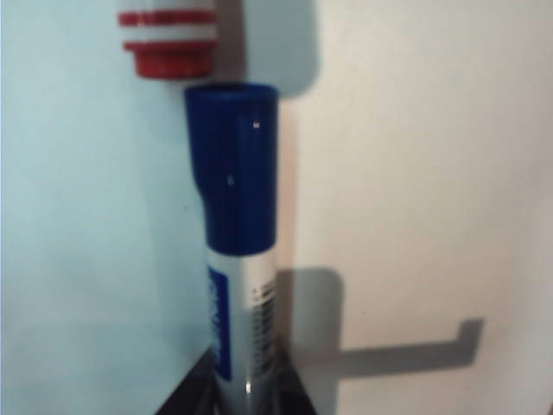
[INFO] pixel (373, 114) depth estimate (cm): 8.3
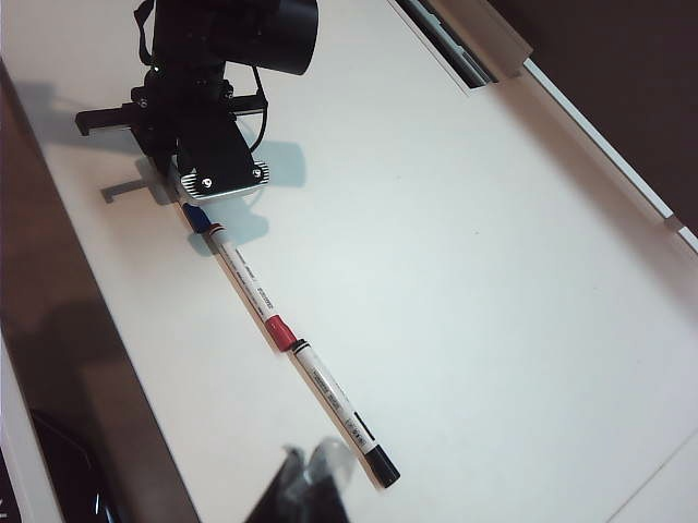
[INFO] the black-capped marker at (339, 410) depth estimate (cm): 43.3
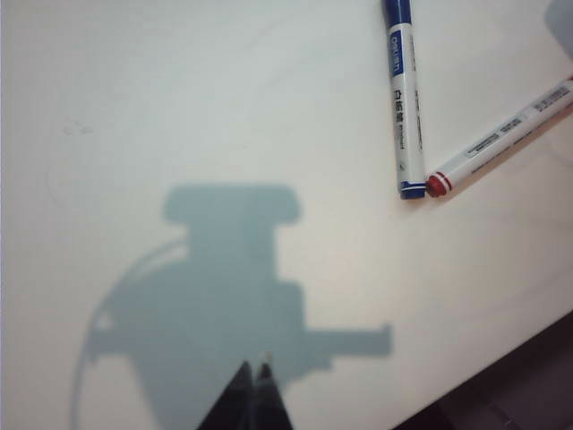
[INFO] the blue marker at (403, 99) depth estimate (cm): 26.5
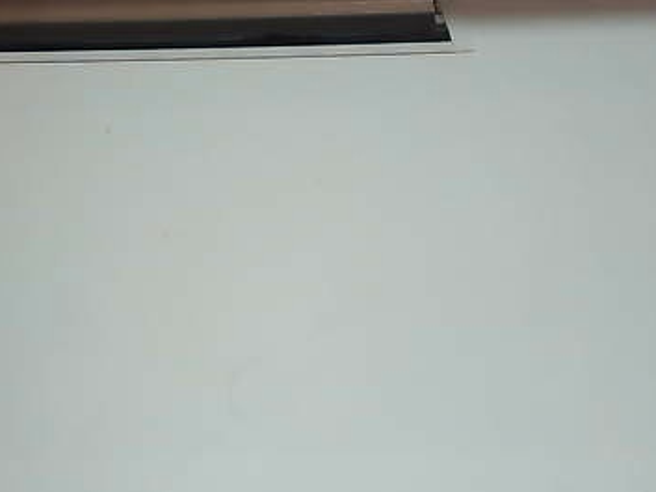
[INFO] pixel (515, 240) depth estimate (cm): 36.5
